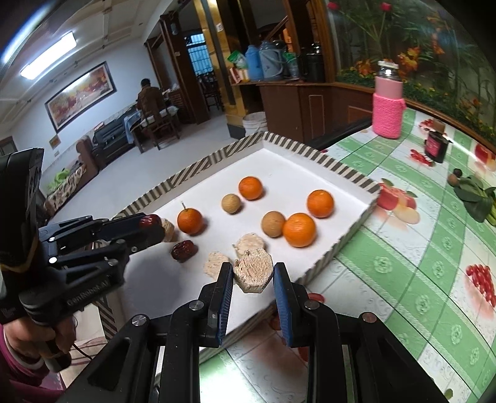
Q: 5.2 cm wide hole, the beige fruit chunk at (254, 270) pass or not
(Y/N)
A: Y
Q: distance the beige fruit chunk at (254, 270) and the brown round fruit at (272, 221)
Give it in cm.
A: 8.0 cm
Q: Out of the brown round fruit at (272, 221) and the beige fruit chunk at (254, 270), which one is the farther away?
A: The brown round fruit
